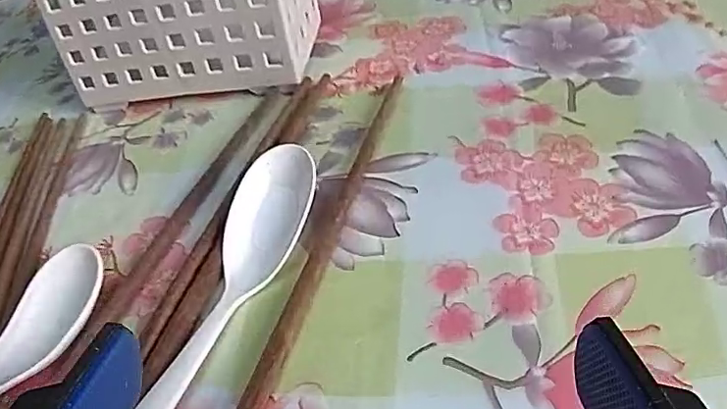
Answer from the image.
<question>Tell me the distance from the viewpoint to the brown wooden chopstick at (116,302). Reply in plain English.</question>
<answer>About 227 mm from the camera.</answer>
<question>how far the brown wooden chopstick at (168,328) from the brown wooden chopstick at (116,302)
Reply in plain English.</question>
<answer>Looks like 32 mm.</answer>
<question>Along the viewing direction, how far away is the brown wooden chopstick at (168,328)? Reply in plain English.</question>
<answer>About 212 mm from the camera.</answer>
